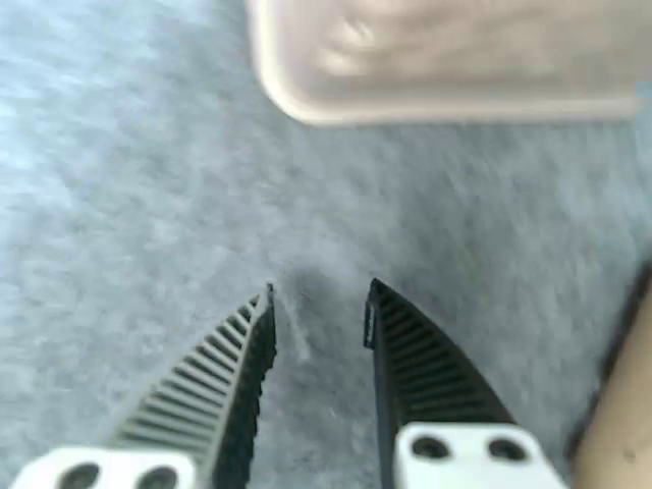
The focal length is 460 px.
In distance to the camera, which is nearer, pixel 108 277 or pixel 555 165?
pixel 108 277

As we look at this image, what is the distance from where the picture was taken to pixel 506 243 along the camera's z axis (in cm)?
16.4

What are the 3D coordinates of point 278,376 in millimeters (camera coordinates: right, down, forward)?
(-15, 43, 151)

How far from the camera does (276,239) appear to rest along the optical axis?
0.489 feet

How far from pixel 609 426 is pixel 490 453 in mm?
109

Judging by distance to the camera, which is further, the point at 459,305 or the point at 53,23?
the point at 459,305

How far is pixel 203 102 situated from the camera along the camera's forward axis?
0.469 ft

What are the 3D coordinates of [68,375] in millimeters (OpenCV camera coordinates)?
(-77, 39, 139)

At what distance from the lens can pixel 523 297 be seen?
0.546ft

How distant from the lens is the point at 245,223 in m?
0.15

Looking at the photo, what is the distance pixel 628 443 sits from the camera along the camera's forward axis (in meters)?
0.14

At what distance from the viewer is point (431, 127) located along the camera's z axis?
0.516 feet

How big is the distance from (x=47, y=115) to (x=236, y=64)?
5.8 centimetres

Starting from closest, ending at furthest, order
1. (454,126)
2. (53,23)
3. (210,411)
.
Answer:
1. (210,411)
2. (53,23)
3. (454,126)

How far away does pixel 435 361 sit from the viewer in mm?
100

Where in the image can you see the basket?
[448,71]

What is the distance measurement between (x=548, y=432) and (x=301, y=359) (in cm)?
9.8

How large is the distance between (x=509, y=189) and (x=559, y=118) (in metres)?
0.03
